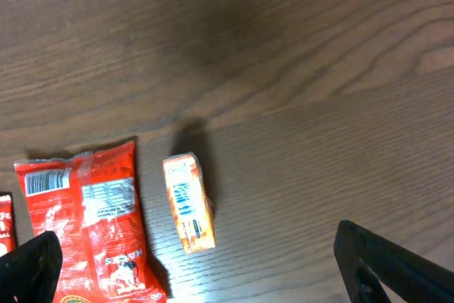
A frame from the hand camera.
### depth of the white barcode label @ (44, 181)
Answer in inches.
9.3

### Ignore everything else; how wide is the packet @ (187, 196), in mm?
28

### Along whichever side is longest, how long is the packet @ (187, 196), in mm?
76

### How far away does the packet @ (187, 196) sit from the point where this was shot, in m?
0.208

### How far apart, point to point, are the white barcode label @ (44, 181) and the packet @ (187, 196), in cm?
12.7

